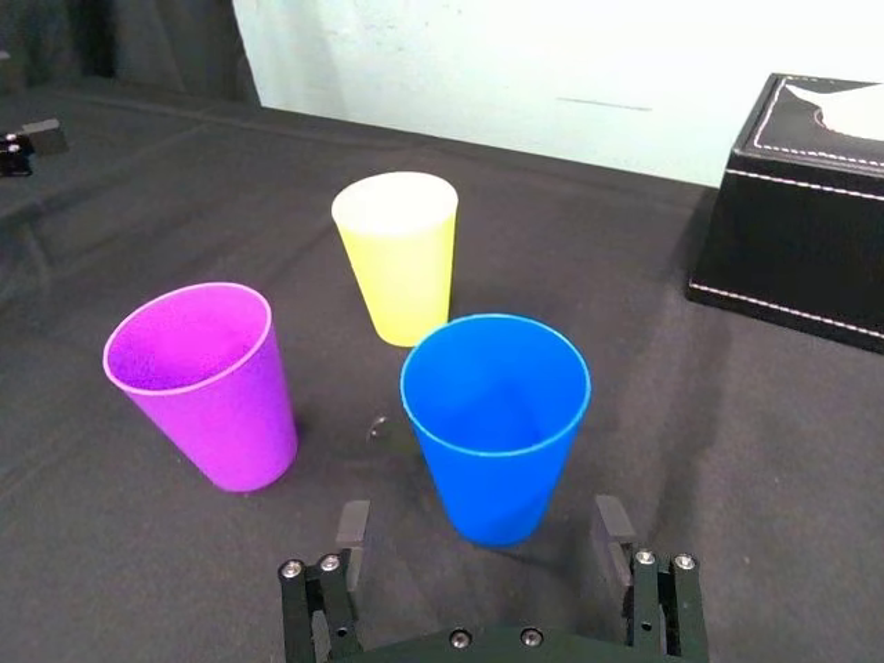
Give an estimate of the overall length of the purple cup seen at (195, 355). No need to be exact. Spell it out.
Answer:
nine centimetres
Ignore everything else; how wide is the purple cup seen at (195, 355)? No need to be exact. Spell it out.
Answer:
six centimetres
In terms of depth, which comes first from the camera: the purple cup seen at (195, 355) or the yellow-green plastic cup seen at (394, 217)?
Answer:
the purple cup
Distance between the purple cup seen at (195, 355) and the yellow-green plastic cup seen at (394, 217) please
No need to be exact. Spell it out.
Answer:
thirteen centimetres
